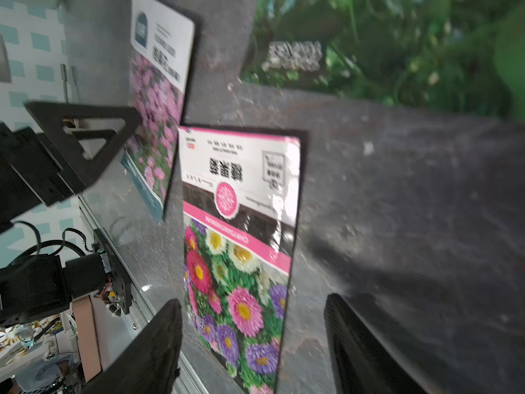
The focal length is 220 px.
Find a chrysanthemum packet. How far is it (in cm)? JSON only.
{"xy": [240, 168], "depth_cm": 13.7}
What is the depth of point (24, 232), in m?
0.560
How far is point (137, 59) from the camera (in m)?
0.222
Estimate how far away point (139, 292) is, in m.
0.330
